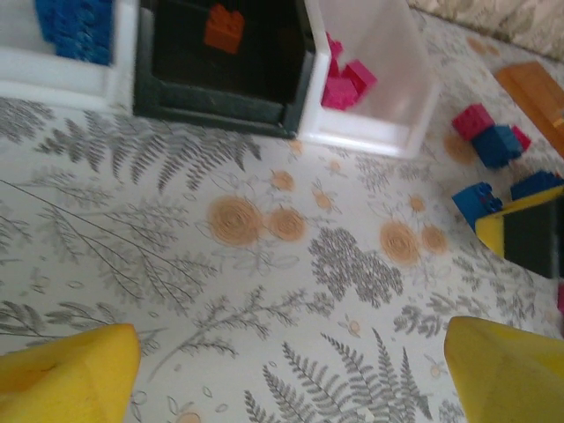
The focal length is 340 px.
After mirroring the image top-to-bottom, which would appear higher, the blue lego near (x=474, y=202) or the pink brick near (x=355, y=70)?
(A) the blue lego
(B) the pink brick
A
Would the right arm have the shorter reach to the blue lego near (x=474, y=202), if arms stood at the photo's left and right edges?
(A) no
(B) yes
B
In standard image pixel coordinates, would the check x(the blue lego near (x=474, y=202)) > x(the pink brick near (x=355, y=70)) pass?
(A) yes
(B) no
A
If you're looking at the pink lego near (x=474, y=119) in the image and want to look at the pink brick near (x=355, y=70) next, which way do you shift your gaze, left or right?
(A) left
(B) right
A
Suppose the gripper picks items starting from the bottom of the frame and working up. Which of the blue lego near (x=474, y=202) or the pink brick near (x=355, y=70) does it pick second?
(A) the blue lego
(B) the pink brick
B
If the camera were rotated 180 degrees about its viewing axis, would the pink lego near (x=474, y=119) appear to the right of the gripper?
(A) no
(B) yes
A
